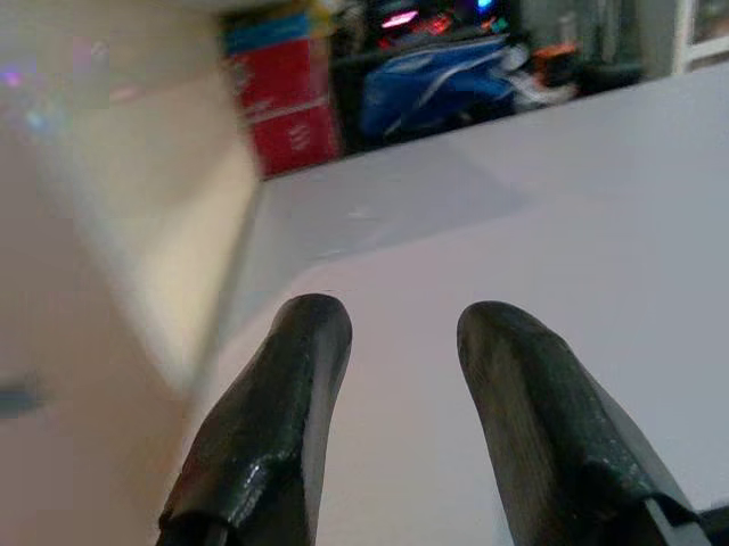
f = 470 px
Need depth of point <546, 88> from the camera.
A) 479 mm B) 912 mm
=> B
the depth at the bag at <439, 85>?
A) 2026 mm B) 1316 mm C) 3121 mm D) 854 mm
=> D
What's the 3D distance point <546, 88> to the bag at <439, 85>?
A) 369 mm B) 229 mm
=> B
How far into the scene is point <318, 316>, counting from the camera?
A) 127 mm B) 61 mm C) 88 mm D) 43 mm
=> C
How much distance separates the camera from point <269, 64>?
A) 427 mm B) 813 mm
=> B
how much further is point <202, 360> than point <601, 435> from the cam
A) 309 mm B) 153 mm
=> A
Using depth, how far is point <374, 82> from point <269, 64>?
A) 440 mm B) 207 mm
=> B
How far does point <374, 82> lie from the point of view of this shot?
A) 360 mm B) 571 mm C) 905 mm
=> C
